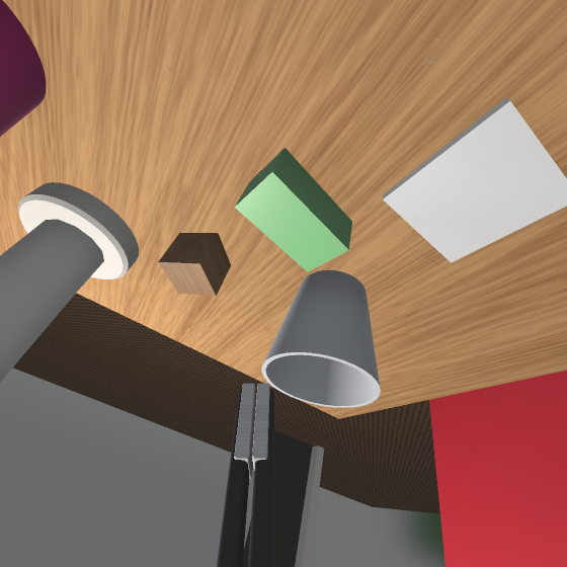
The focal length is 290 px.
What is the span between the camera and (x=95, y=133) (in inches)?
7.28

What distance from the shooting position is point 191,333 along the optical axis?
0.360m

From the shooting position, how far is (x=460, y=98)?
0.428ft

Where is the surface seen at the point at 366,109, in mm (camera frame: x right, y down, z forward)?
(40, -84, 142)

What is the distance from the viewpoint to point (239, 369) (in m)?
0.406

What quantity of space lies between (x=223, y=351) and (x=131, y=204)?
0.218 metres

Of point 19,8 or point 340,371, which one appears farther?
point 340,371

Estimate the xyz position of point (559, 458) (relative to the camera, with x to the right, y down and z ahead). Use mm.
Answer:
(381, 241, 405)

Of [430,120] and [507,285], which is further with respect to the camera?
[507,285]

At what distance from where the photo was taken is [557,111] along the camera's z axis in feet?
0.414

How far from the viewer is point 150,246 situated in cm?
25.5

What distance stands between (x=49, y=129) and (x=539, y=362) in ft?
1.354

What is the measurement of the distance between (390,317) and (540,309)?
101 millimetres

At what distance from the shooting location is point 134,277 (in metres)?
0.297

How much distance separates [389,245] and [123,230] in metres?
0.206

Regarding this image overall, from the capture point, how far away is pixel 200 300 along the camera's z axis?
11.80 inches

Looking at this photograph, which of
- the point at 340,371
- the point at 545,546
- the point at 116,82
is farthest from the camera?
the point at 545,546

